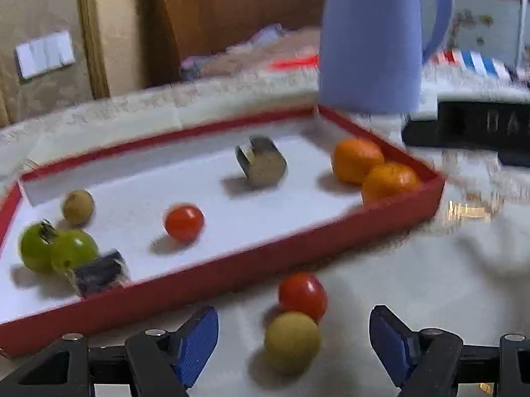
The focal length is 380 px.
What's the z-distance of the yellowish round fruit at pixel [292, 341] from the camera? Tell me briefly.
It's about 16.7 cm away.
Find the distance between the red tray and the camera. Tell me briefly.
Around 19.7 cm.
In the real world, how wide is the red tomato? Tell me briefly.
I'd estimate 2.8 cm.
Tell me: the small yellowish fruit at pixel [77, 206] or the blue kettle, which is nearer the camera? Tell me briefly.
I'd say the small yellowish fruit.
